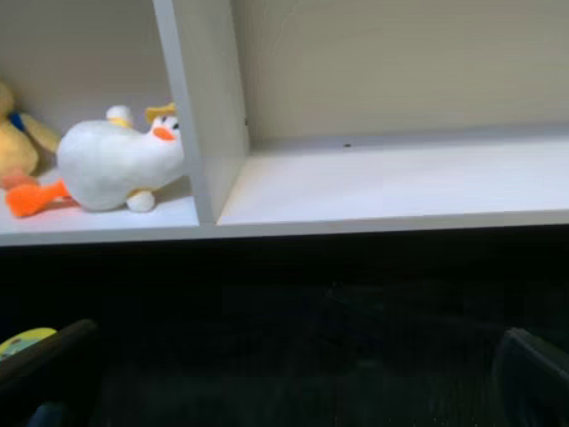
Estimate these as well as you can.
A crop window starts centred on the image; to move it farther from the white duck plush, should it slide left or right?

right

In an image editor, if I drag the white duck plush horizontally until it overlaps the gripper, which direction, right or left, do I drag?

right

